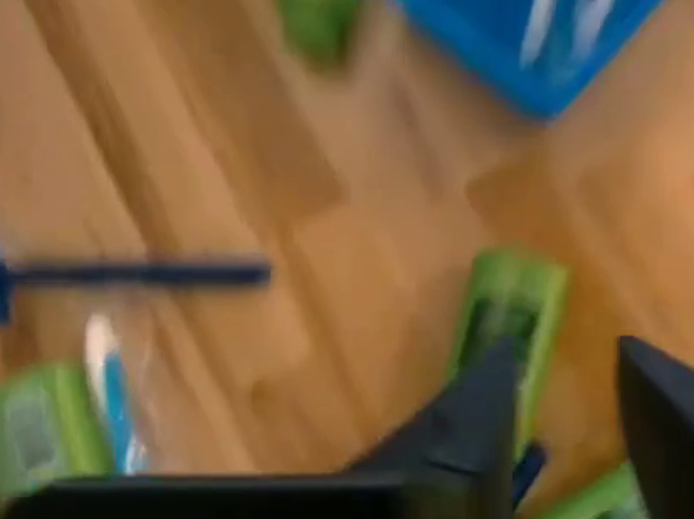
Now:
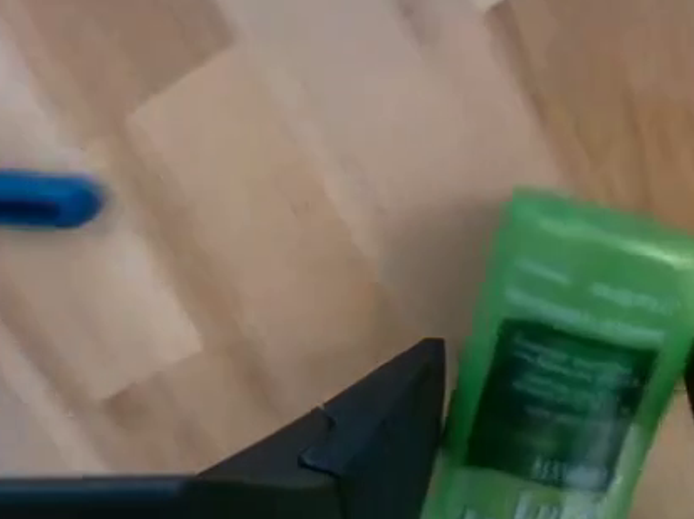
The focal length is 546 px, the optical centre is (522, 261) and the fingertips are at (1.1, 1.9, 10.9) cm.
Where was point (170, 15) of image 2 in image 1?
[316, 180]
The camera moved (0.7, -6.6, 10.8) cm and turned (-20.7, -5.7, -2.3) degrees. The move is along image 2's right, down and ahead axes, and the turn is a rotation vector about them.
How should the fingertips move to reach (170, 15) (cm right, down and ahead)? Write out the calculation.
Match in image 1: (316, 180)
Lens distortion: small
With the camera's turn undone = (316, 180) rotated by (20.7, 5.7, 2.3) degrees = (362, -45)
Shift in x = 362 - 170 = 192 px
Pixels from centre = 362 - 522 = -160 px
Depth = (focal length × move right - pixels from centre × move ahead) / shift = (546 × 0.7 - (-160) × 10.8) / 192 = (382.2 - (-1728)) / 192 = 2110.2 / 192 = 11.0 cm
Right of the camera = (x - centre x) × depth / focal length = (170 - 522) × 11.0 / 546 = -7.1 cm
Down from the camera = (y - centre y) × depth / focal length = (15 - 261) × 11.0 / 546 = -5.0 cm
Offset = (right, down, depth) - fingertips = (-7.1, -5.0, 11.0) - (1.1, 1.9, 10.9) = (-8.2, -6.9, 0.1) cm
Is that point where the fingertips would close? no
